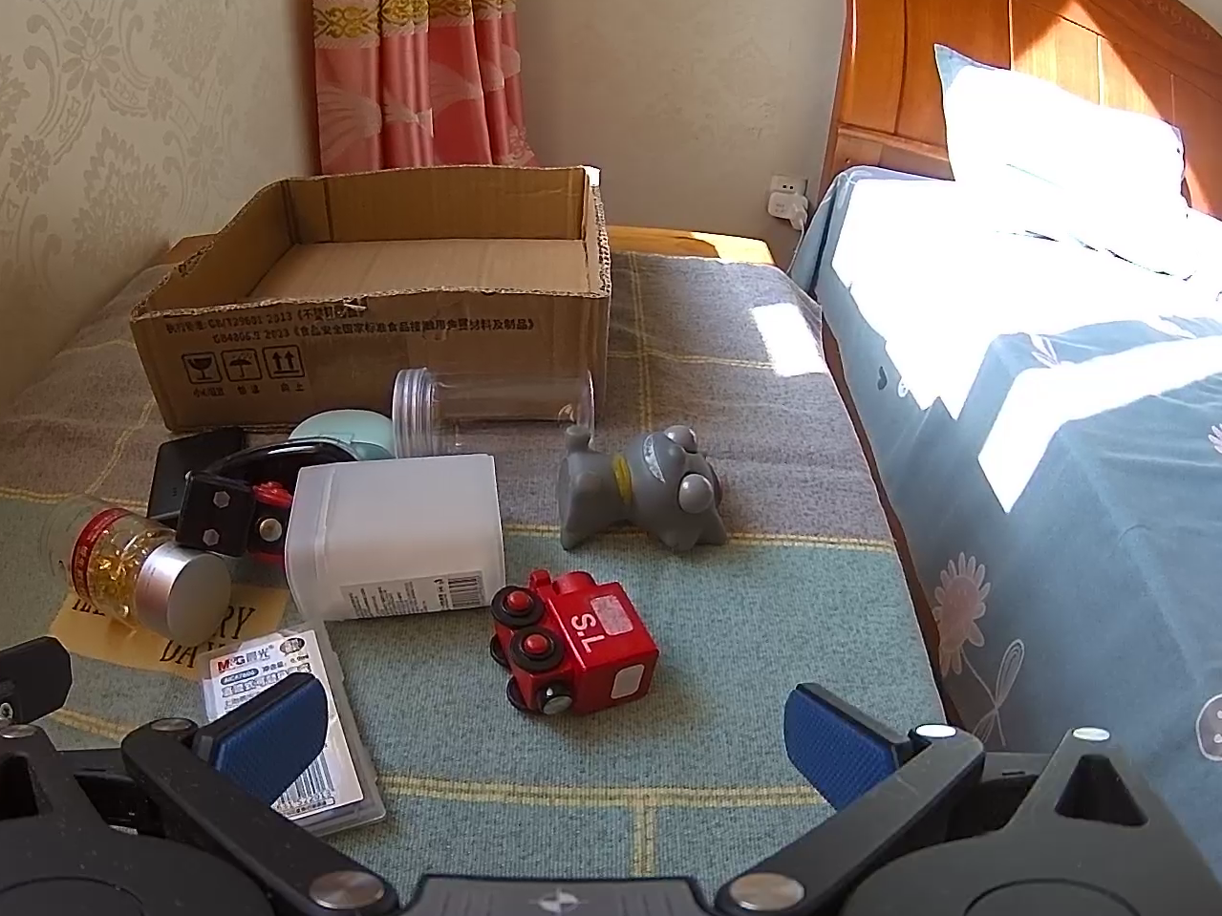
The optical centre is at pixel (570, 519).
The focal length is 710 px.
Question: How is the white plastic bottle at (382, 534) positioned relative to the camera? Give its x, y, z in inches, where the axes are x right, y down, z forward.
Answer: (-2.5, 0.2, 10.2)

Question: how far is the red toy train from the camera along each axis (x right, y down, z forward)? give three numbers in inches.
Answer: (0.2, 1.7, 9.4)

